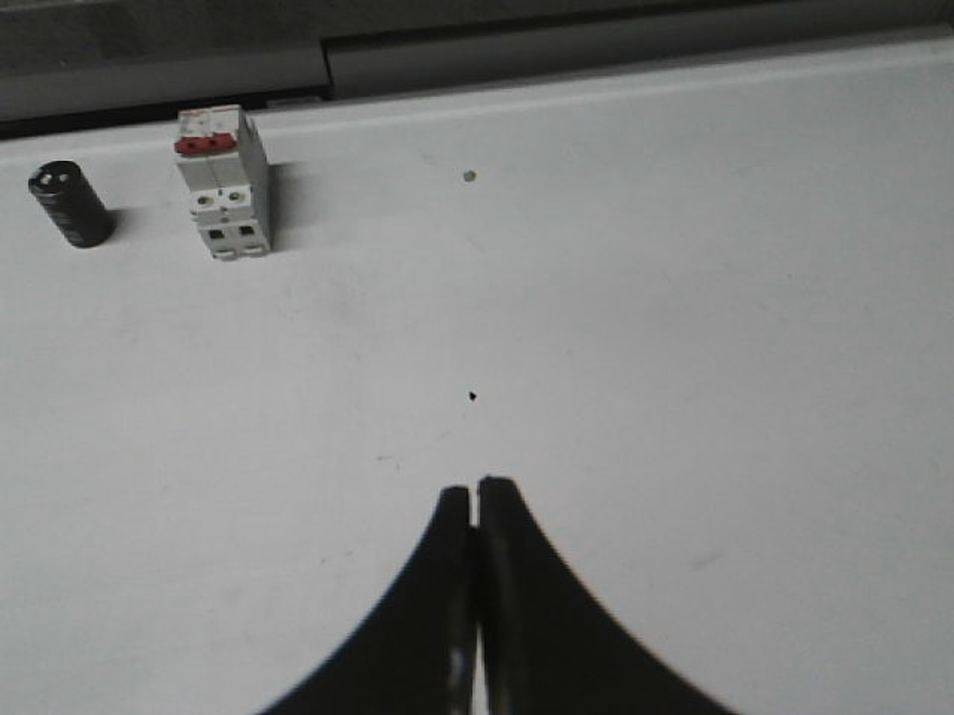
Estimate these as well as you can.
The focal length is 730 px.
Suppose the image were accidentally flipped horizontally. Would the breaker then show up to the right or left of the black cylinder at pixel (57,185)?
Left.

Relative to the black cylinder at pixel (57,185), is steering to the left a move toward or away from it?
Toward.

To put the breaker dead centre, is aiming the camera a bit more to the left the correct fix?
Yes.

